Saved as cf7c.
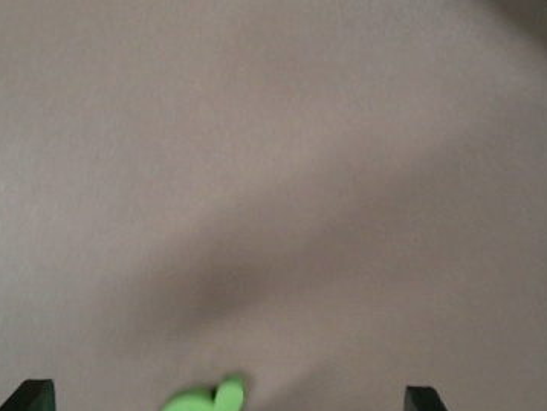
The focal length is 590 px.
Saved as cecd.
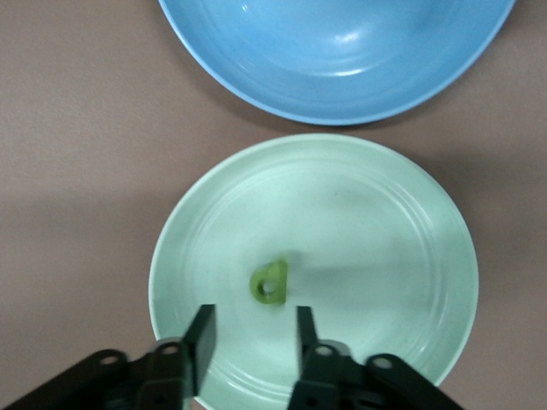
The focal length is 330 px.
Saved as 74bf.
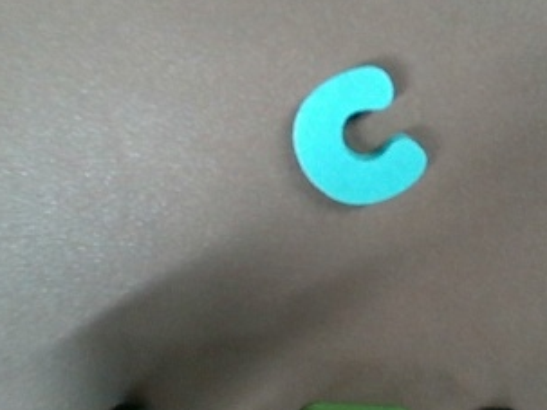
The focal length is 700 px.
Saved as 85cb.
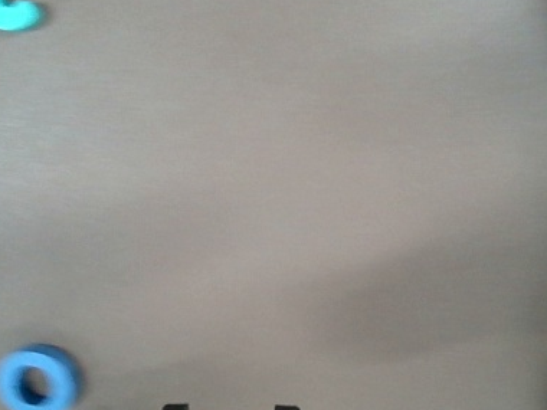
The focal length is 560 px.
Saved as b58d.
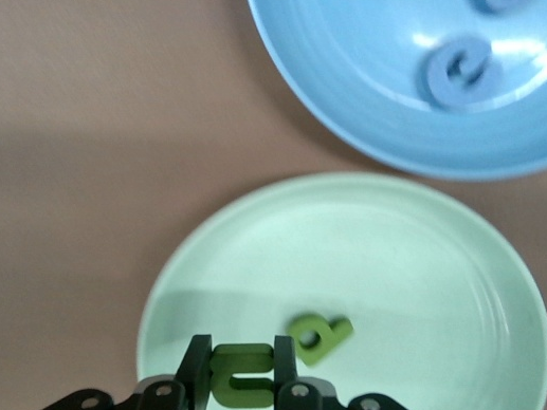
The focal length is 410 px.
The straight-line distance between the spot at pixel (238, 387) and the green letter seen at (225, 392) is 0.5 centimetres.
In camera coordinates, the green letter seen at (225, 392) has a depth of 14.7 centimetres.
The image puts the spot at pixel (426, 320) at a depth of 21.2 centimetres.
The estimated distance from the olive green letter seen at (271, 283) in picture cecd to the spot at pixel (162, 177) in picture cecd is 9.5 centimetres.
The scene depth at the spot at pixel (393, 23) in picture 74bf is 12.8 centimetres.
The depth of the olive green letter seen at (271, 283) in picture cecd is 20.8 centimetres.
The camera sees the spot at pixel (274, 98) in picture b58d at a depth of 19.8 centimetres.
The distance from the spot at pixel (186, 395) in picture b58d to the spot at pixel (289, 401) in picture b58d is 2.9 centimetres.
